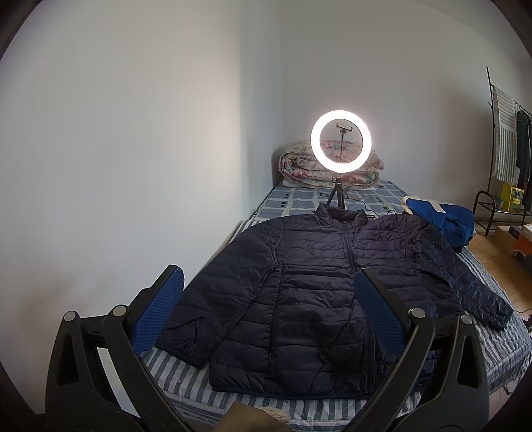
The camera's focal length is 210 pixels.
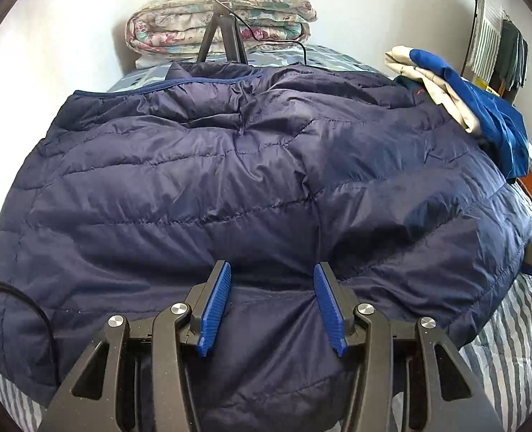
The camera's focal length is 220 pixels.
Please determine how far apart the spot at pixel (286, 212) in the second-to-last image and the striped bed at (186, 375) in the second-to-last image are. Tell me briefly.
872 millimeters or so.
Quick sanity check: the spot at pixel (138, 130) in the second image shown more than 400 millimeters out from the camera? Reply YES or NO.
NO
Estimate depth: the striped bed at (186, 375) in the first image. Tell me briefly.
Estimated at 259 millimeters.
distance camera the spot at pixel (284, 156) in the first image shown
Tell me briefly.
Approximately 1420 millimeters.
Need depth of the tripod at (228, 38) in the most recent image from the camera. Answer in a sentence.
That's 245 millimeters.
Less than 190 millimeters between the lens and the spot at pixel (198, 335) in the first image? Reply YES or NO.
NO
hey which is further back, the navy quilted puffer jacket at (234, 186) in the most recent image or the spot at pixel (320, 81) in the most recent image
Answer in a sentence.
I think the spot at pixel (320, 81) in the most recent image.
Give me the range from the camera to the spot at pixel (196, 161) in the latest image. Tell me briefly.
About 149 millimeters.
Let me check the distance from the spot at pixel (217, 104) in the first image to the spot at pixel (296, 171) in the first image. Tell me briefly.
Best guess: 948 millimeters.
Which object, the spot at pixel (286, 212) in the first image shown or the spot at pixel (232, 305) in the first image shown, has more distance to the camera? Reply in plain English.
The spot at pixel (286, 212) in the first image shown, by depth.
